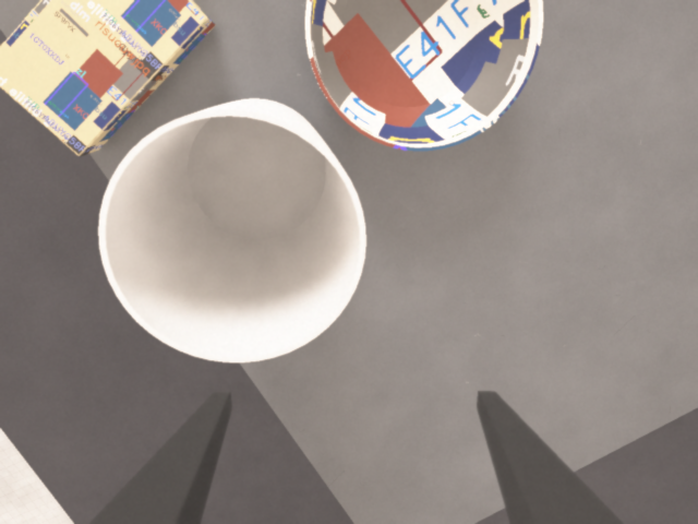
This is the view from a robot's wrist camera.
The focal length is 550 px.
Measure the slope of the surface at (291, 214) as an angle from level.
0°.
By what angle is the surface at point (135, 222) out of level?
90°.
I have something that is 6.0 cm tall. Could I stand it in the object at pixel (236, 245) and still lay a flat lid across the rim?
Yes.
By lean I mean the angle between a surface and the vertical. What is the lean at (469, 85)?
45°.
